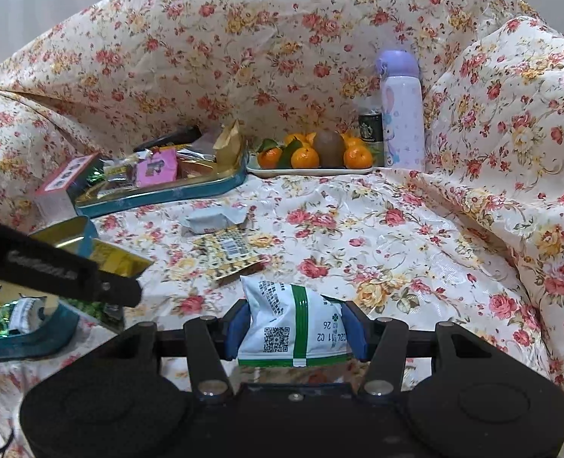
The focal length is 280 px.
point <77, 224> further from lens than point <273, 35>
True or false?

false

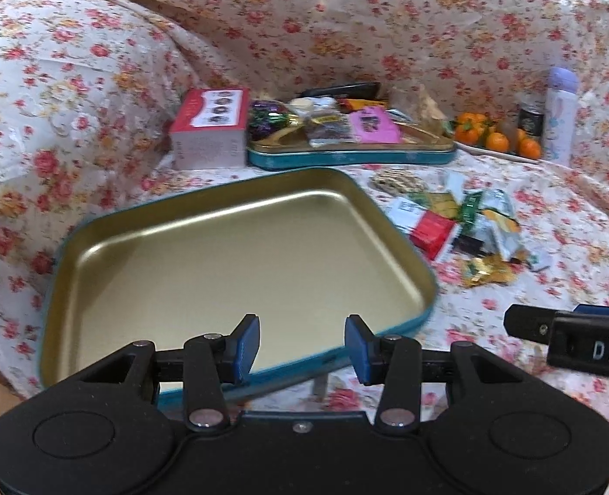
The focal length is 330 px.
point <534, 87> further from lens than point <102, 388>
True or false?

true

